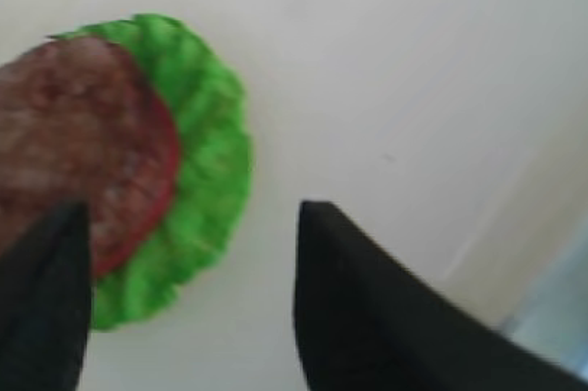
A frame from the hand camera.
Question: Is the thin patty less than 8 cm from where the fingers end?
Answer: No

